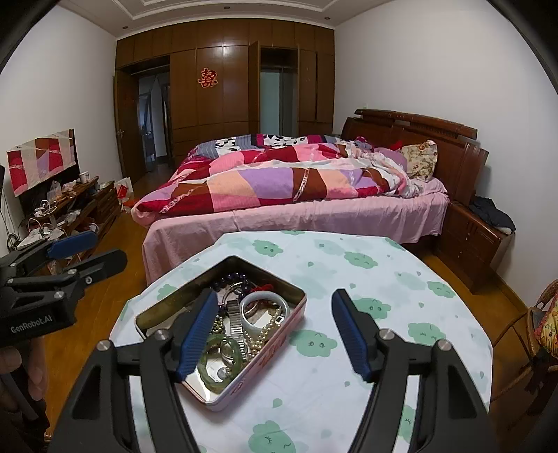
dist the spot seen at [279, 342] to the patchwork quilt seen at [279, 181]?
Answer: Roughly 832 millimeters.
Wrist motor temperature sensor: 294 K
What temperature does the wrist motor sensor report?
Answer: The wrist motor sensor reports 294 K.
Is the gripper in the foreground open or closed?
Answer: The gripper is open.
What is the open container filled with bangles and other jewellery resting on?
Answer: It is resting on a white cloth with a green leafy pattern.
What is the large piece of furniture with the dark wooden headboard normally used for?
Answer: Sleeping or resting
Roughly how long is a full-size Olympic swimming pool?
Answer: An Olympic swimming pool is 50 metres long.
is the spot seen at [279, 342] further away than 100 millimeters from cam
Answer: Yep.
